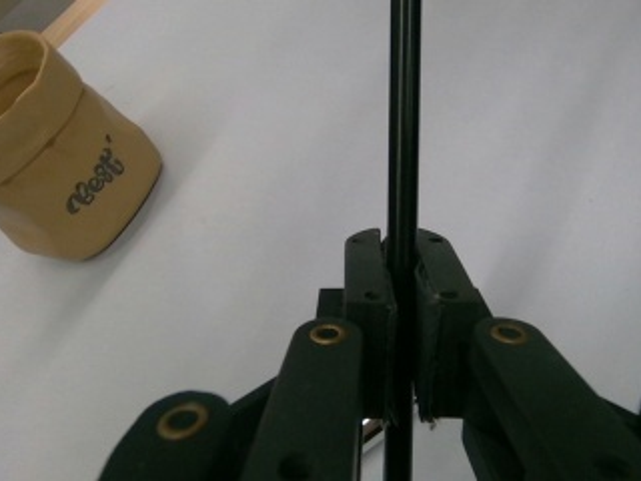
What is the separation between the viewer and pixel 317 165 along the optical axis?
0.212 m

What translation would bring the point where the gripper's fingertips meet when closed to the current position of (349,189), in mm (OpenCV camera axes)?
(-4, -30, 87)

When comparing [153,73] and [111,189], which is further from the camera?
[153,73]

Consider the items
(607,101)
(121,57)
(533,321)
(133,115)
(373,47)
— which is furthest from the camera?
(121,57)

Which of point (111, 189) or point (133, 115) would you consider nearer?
point (111, 189)

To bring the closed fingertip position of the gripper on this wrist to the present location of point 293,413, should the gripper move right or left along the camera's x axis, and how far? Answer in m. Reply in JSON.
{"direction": "left", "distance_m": 0.021}

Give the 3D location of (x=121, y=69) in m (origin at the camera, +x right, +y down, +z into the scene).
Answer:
(-0.138, -0.119, 0.309)

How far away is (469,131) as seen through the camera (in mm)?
191

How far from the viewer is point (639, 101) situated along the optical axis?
17.0 centimetres

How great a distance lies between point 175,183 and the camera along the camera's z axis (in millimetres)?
239

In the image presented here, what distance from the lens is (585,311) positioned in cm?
14.3

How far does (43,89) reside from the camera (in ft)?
0.595

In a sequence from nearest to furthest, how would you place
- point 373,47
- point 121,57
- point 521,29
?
point 521,29
point 373,47
point 121,57

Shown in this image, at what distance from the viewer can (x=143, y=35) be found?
320mm

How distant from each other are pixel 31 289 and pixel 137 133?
10.1 cm

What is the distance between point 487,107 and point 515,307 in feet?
0.312

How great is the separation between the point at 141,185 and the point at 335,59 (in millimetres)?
125

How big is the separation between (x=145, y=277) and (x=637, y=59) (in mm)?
246

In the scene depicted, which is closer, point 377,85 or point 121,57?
point 377,85

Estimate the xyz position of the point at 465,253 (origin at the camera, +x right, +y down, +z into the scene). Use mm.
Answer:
(57, 5, 167)

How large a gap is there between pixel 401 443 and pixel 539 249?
101mm

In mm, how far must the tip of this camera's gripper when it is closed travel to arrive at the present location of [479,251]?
70

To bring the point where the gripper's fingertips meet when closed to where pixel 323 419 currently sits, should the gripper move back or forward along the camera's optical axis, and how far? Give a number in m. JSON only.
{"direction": "back", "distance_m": 0.058}

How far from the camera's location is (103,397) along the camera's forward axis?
0.194 m

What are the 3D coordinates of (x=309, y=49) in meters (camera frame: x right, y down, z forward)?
(-0.006, -0.111, 0.252)

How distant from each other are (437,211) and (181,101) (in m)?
0.177

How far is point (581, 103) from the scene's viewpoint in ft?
0.585
